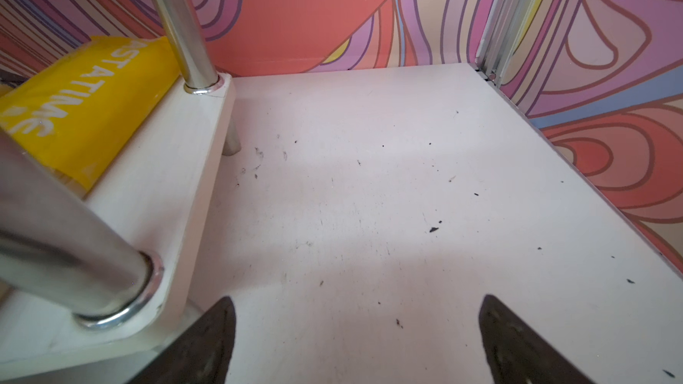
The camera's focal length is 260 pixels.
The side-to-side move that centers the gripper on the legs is 135mm to the left.
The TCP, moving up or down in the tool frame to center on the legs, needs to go 95mm up.
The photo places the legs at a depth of 187mm.
